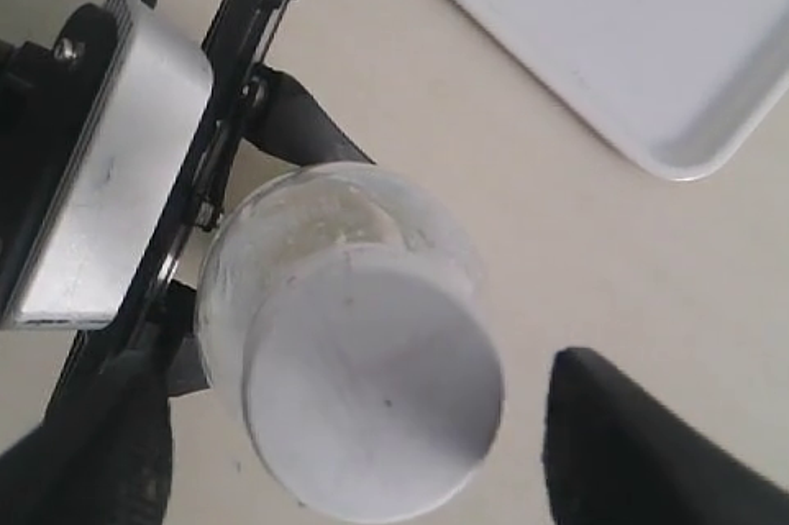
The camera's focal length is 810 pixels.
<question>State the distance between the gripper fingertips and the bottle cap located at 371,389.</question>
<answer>6 mm</answer>
